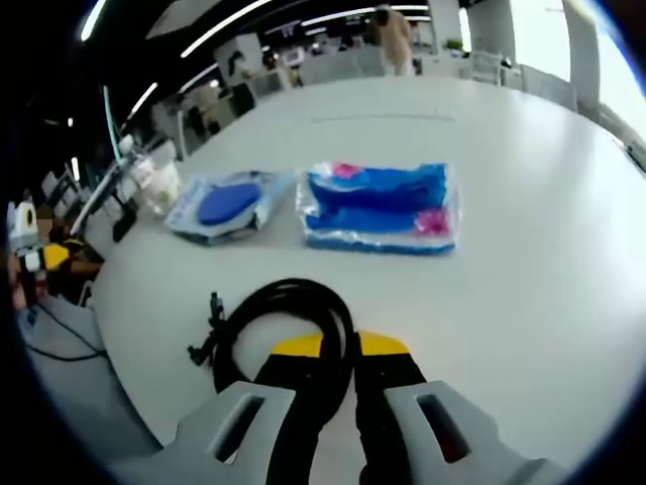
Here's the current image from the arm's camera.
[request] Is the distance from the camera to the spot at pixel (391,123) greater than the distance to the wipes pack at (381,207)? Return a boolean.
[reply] true
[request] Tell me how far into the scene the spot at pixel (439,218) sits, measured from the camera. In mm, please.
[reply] ~161mm
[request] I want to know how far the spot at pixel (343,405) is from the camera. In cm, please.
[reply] ~9.4cm
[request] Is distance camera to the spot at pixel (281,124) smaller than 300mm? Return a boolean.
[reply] false
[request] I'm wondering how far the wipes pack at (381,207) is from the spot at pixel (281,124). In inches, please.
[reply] ~15.9in
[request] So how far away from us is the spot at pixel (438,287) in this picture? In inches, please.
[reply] ~5.1in
